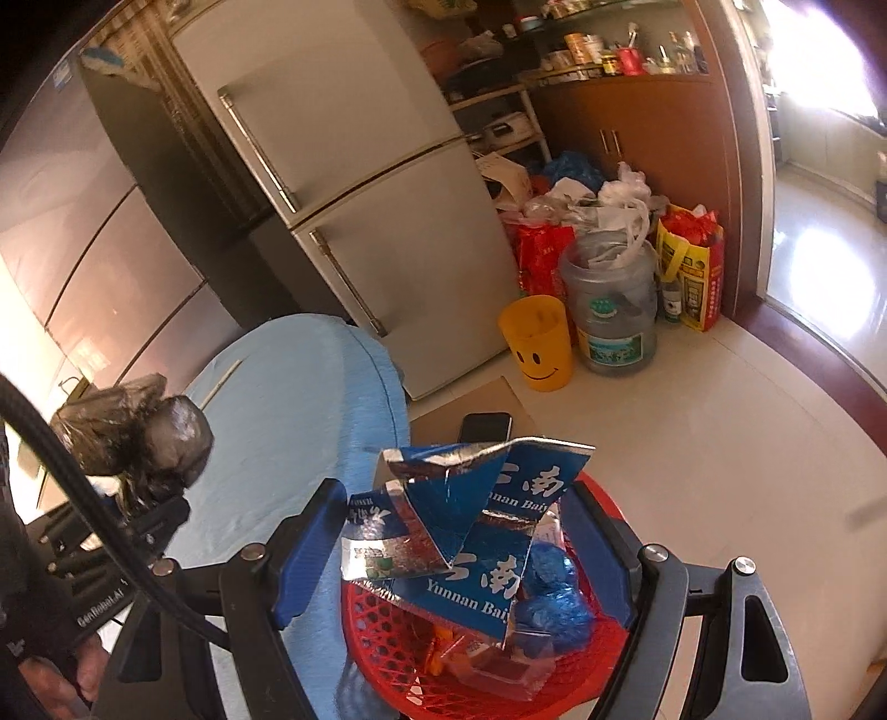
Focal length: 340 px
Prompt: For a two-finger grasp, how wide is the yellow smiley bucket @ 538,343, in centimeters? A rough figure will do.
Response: The span of the yellow smiley bucket @ 538,343 from edge to edge is 17 cm.

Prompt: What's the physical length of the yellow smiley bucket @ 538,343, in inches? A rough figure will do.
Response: Taking its longest dimension, the yellow smiley bucket @ 538,343 measures about 11 in.

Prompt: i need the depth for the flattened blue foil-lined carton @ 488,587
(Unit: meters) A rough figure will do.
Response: The z-distance from the camera to the flattened blue foil-lined carton @ 488,587 is 0.11 m.

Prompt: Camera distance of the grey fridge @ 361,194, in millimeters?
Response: The grey fridge @ 361,194 has a depth from the camera of 696 mm.

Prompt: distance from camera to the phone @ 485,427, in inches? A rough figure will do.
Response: The depth of the phone @ 485,427 is 18 in.

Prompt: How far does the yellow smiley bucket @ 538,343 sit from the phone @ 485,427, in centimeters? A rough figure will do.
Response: The vector from the phone @ 485,427 to the yellow smiley bucket @ 538,343 has a length of 47 cm.

